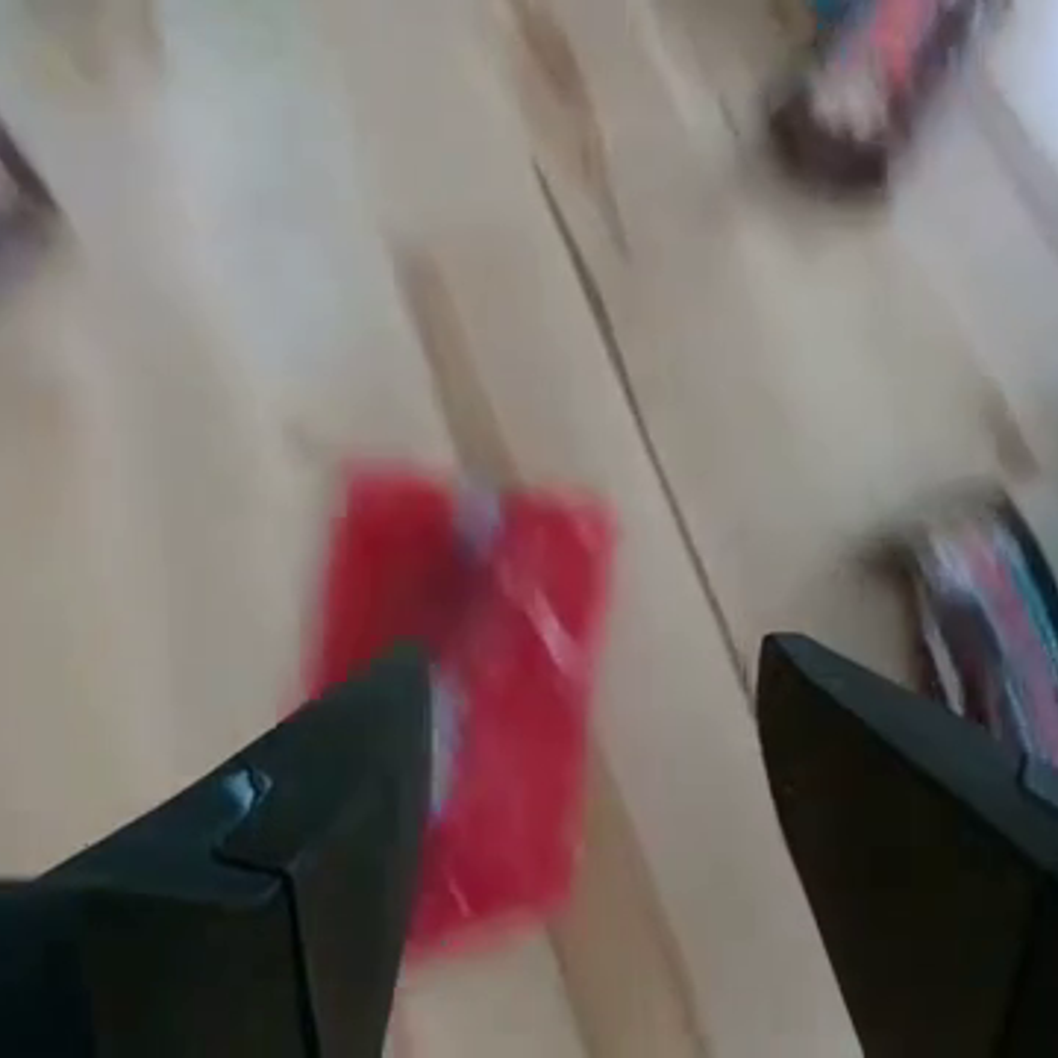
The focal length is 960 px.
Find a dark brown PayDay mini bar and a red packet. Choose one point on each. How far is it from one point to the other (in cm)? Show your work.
Dark brown PayDay mini bar: pixel (844, 116), depth ≈ 23.8 cm
Red packet: pixel (465, 568), depth ≈ 21.5 cm
Difference in the image plane ≈ 14.5 cm
Depth difference = 23.8 − 21.5 = 2.3 cm
Straight-line distance = √(difference in the image plane² + depth difference²) = √(14.5² + 2.3²) = 14.7 cm
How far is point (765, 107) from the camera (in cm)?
26.4
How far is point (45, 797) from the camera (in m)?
0.206
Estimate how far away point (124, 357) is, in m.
0.242
